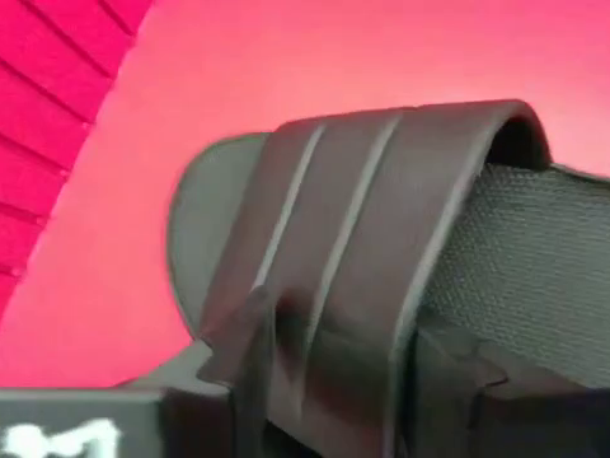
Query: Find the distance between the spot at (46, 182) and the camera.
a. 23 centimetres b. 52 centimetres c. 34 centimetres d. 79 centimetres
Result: a
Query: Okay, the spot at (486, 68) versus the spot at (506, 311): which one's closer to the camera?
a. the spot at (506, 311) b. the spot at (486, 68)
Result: a
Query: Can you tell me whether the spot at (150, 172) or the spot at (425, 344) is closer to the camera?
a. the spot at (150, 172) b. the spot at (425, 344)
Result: b
